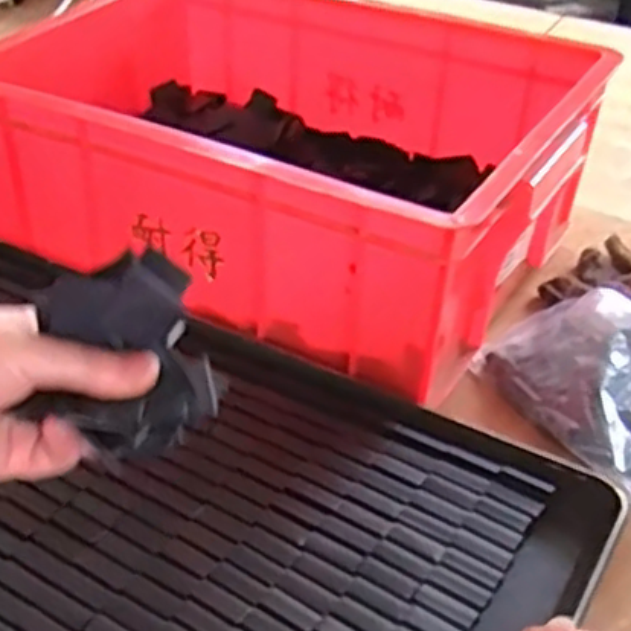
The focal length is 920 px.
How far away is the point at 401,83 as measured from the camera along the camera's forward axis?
79.9 centimetres

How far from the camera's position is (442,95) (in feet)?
2.569

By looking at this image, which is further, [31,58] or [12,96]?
[31,58]

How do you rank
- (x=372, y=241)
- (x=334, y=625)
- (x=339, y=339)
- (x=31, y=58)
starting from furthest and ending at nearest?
1. (x=31, y=58)
2. (x=339, y=339)
3. (x=372, y=241)
4. (x=334, y=625)

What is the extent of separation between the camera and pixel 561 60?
71.7 centimetres

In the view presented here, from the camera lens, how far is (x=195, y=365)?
1.319 ft

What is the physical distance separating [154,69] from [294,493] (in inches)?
18.62

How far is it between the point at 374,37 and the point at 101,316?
1.621ft

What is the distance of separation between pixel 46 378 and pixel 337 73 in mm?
517

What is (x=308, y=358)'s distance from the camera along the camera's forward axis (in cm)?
61.2

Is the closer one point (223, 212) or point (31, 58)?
point (223, 212)

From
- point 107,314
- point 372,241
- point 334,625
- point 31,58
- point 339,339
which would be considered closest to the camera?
point 107,314

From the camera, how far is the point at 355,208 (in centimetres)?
53.0

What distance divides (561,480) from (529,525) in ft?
0.123

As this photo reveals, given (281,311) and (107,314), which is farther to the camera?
(281,311)

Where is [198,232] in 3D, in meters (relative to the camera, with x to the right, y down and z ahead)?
(-0.077, -0.054, 0.609)

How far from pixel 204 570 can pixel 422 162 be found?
0.452 meters

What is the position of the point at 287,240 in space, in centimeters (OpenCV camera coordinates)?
(-1.8, -4.6, 57.3)

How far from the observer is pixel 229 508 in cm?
50.1

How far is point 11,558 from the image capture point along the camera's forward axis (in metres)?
0.466

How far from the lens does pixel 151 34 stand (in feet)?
2.665

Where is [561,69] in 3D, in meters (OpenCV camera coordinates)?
(0.182, -0.181, 0.718)

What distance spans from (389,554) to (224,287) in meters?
0.227
